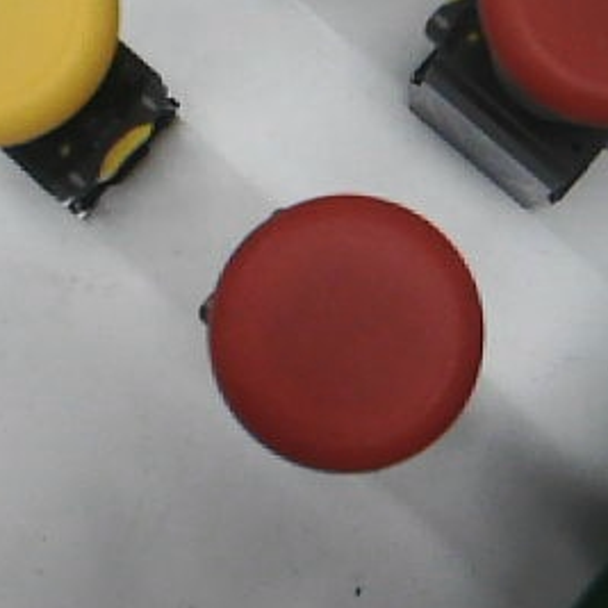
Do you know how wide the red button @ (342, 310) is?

The physical width of the red button @ (342, 310) comes out to 0.037 m.

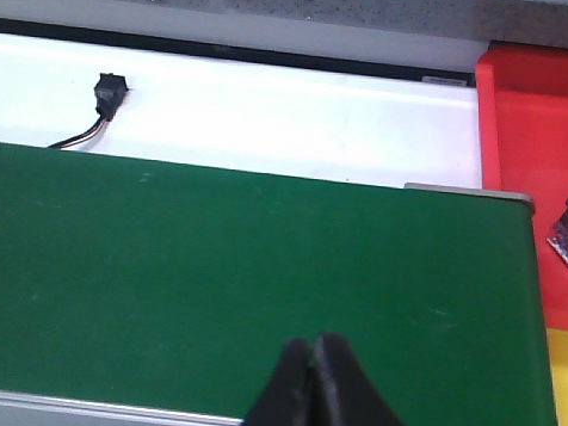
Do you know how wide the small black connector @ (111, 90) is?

The physical width of the small black connector @ (111, 90) comes out to 0.023 m.

